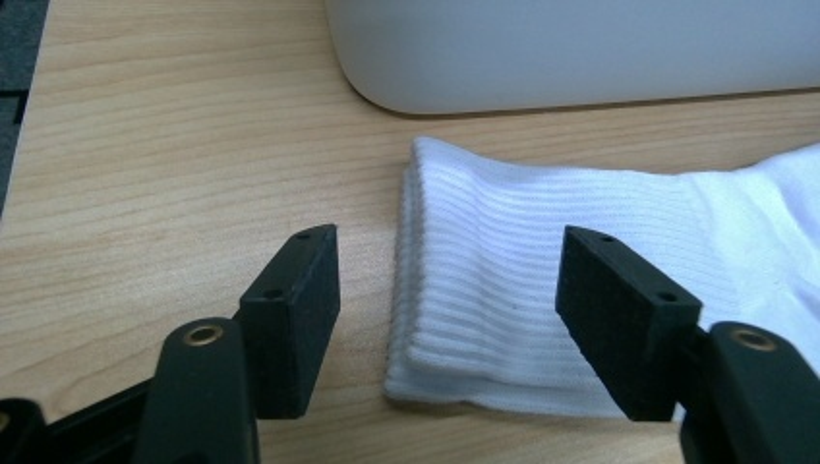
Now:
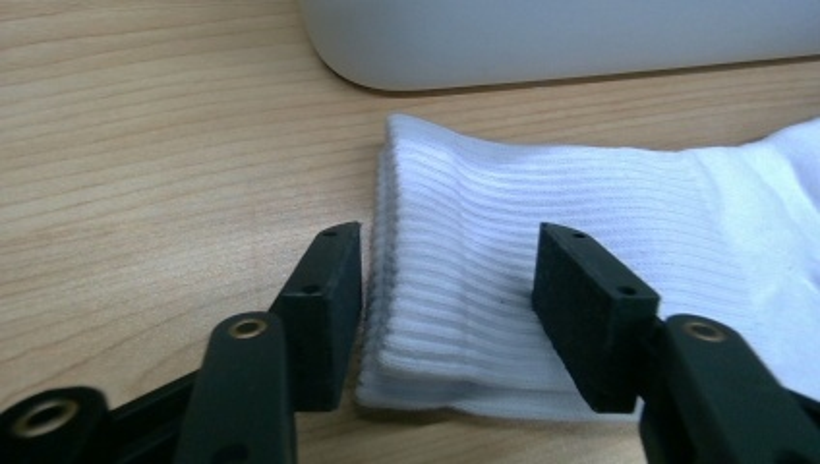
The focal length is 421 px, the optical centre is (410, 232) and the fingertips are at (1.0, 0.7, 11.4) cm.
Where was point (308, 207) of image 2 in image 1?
[338, 219]
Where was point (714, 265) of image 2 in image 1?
[708, 278]
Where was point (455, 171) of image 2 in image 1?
[474, 188]
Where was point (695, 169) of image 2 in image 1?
[691, 191]
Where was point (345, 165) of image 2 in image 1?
[371, 181]
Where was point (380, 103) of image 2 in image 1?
[403, 125]
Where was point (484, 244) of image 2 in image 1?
[500, 255]
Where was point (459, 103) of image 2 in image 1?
[475, 126]
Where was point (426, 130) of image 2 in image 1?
[447, 151]
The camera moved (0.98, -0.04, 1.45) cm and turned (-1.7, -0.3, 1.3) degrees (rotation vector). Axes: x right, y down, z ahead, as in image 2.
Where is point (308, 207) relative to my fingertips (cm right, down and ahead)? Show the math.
Match in image 1: (338, 219)
Lens distortion: small
Without the rotation = (338, 219) rotated by (1.7, 0.3, -1.3) degrees = (340, 208)
Parallax in x = 340 - 308 = 32 px
Pixels from centre = 340 - 410 = -70 px
Depth = (focal length * move right - pixels from centre * move ahead) / parallax = (421 * 0.98 - (-70) * 1.45) / 32 = (412.58 - (-101.5)) / 32 = 514.08 / 32 = 16.1 cm
Right of the camera = (x - centre x) * depth / focal length = (308 - 410) * 16.1 / 421 = -3.9 cm
Down from the camera = (y - centre y) * depth / focal length = (207 - 232) * 16.1 / 421 = -1.0 cm
Offset = (right, down, depth) - fingertips = (-3.9, -1.0, 16.1) - (1.0, 0.7, 11.4) = (-4.9, -1.7, 4.7) cm
Between the fingers? no
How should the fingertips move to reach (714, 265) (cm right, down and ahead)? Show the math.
Match in image 1: (708, 278)
Lens distortion: small
Without the rotation = (708, 278) rotated by (1.7, 0.3, -1.3) degrees = (711, 259)
Parallax in y = 259 - 265 = -6 px, too small to triangulate
Depth ~ 15.4 cm
Right of the camera ~ 11.3 cm
Down from the camera ~ 1.2 cm
Offset = (right, down, depth) - fingertips = (11.3, 1.2, 15.4) - (1.0, 0.7, 11.4) = (10.3, 0.5, 4.0) cm
Between the fingers? no
